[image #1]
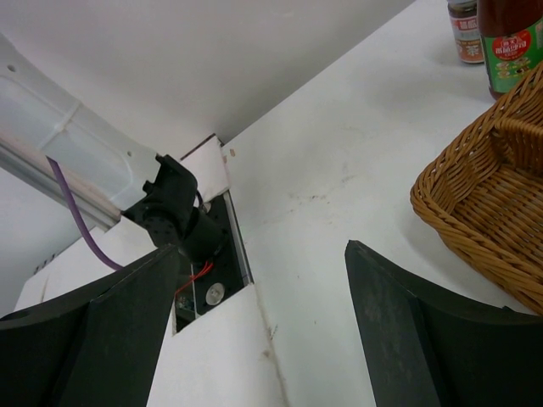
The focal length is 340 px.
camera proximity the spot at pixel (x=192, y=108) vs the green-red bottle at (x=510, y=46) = the green-red bottle at (x=510, y=46)
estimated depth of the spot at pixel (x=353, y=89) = 21 inches
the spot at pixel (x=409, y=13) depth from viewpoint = 22 inches
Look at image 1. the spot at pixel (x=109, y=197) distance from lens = 14 inches
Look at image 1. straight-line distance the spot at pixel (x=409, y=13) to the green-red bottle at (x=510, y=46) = 13 inches
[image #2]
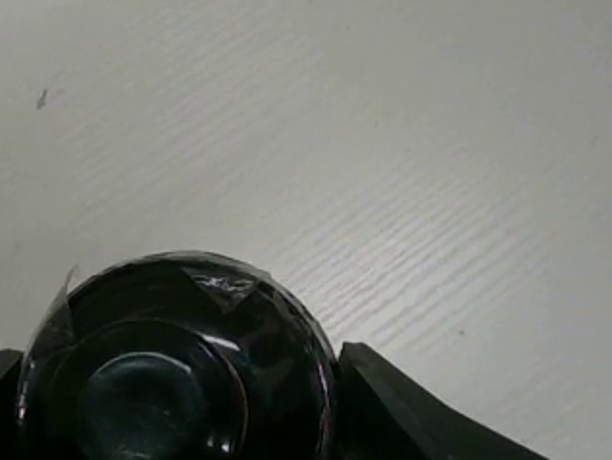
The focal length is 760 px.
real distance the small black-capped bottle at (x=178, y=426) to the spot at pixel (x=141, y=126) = 6 inches
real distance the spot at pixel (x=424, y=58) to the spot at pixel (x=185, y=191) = 4 inches
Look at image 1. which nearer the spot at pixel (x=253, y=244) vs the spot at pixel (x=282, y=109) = the spot at pixel (x=253, y=244)
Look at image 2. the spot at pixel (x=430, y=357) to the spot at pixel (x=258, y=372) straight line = 5 inches
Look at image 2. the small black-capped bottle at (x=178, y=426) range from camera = 4 inches
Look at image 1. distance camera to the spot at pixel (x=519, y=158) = 11 inches
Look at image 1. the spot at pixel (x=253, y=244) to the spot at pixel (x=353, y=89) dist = 12 inches
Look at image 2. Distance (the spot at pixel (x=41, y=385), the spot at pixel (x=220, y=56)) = 7 inches
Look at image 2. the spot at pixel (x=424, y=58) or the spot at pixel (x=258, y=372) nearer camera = the spot at pixel (x=258, y=372)
